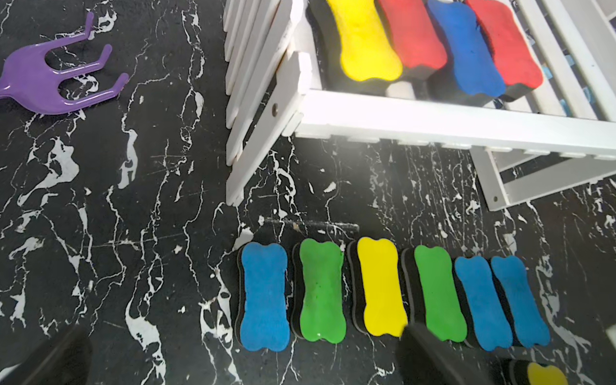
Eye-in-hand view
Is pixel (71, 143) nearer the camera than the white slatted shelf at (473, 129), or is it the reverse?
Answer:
The white slatted shelf at (473, 129).
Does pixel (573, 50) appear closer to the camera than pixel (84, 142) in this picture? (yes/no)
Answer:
No.
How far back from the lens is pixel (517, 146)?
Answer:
22.0 centimetres.
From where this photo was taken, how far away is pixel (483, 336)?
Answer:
31.9 centimetres.
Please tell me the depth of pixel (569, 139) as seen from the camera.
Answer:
22.9 centimetres.
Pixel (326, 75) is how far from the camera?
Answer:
18.3 centimetres.
